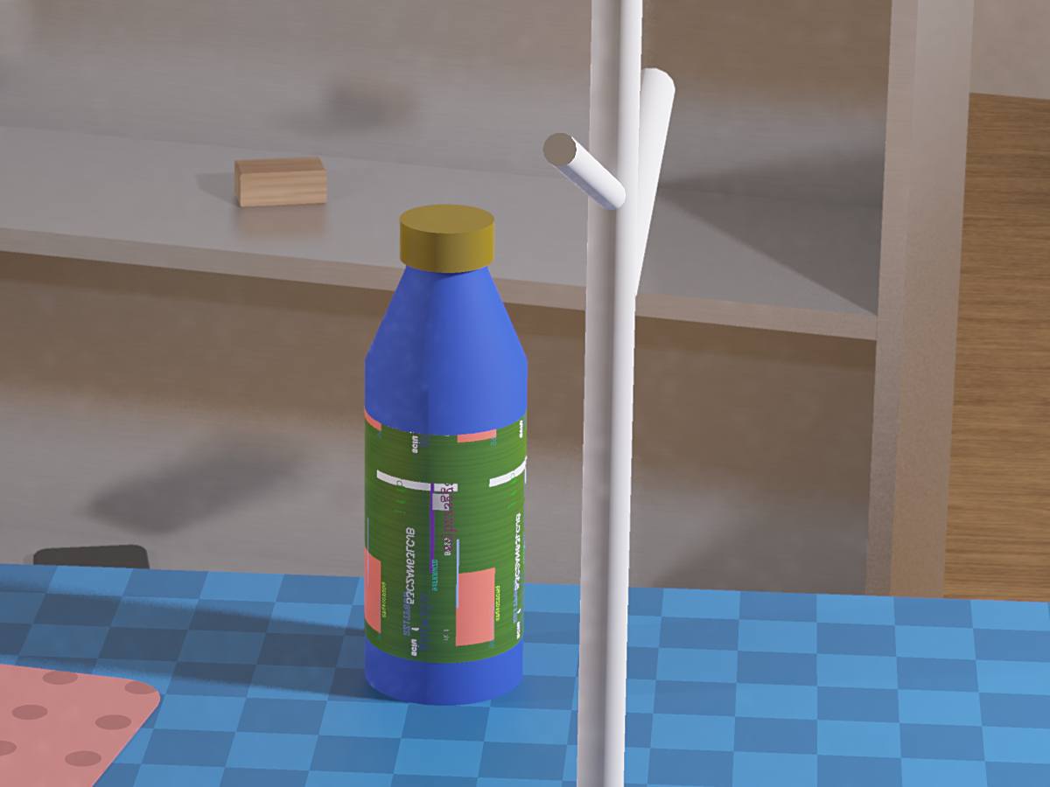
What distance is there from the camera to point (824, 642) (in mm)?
1408

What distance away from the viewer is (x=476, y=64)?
244.5 cm

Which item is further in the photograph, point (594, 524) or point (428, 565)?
point (428, 565)

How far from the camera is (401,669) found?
1355 mm

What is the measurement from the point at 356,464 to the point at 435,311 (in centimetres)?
123.7

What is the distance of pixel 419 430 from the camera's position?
52.13 inches

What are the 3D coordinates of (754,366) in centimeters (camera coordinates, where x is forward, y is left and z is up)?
(246.1, -13.5, 1.6)

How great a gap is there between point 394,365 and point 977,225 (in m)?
2.862

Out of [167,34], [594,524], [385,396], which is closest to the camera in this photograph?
[594,524]

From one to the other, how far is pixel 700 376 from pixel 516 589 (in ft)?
3.681

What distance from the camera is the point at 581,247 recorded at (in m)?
2.334

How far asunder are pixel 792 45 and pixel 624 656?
133.9 centimetres

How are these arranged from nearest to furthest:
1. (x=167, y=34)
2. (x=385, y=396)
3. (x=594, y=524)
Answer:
(x=594, y=524) < (x=385, y=396) < (x=167, y=34)

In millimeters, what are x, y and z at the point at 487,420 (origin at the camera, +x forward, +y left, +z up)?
(1326, 12, -8)

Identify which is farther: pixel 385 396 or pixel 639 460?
pixel 639 460

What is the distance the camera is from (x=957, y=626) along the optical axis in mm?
1422

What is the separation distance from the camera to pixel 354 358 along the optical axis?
8.297ft

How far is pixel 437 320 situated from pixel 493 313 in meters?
0.019

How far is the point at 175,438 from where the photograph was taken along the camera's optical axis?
2.579 metres

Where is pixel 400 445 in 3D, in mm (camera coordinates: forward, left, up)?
(1329, 39, -16)

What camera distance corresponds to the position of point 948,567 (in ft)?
10.873

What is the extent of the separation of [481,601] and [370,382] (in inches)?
3.13

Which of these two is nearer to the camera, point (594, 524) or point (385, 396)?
point (594, 524)
